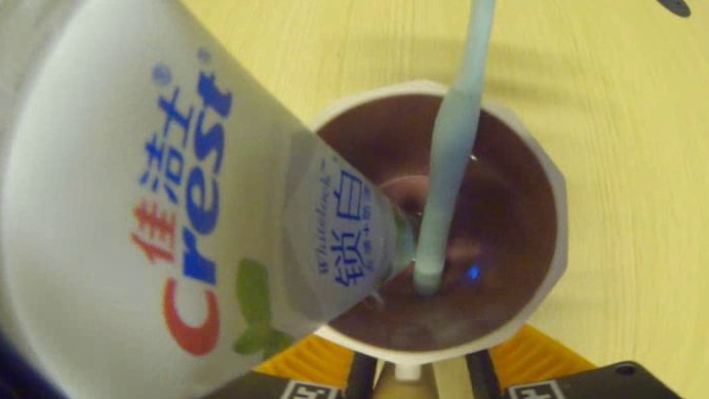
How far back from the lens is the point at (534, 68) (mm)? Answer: 170
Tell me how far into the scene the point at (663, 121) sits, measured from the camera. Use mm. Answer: 144
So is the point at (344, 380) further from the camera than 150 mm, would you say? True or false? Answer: false
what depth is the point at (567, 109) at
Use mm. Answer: 162
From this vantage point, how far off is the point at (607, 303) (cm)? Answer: 13.9
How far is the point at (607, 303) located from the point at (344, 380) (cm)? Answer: 15.5
